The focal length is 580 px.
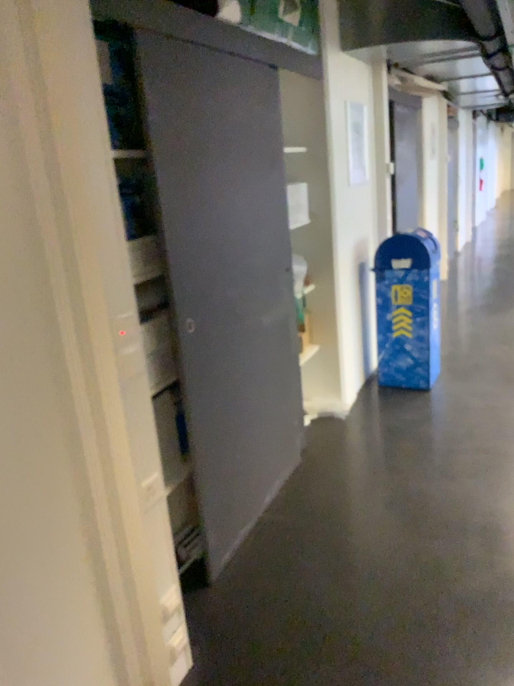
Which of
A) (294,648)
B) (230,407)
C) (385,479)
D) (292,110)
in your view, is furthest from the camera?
(292,110)

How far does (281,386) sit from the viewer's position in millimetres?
2967

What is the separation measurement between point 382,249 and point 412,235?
21 cm

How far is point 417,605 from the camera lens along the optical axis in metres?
2.08

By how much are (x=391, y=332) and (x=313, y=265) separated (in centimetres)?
90

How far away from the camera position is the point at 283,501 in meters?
2.82

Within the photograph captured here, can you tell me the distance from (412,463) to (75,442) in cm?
203

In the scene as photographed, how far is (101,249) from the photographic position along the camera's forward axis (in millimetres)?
1465

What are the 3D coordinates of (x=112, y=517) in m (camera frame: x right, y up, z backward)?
(-0.41, -0.51, -1.64)

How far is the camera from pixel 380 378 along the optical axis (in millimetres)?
4117

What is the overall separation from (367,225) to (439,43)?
1203 mm

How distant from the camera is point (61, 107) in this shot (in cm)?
136

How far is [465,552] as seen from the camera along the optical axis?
234cm

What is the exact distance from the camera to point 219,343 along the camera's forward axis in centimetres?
234

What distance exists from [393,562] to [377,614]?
0.29m

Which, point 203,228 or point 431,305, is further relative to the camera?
point 431,305

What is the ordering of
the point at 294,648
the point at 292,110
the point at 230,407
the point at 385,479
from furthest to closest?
the point at 292,110 > the point at 385,479 > the point at 230,407 > the point at 294,648

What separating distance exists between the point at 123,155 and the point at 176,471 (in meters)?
1.26

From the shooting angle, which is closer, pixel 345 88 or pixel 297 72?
pixel 297 72

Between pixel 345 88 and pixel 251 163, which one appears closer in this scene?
pixel 251 163

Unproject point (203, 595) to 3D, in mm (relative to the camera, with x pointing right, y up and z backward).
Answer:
(-202, -1002, -2236)

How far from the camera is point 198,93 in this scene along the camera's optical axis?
2111 millimetres

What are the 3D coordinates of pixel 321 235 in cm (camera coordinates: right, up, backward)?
(39, 59, -341)
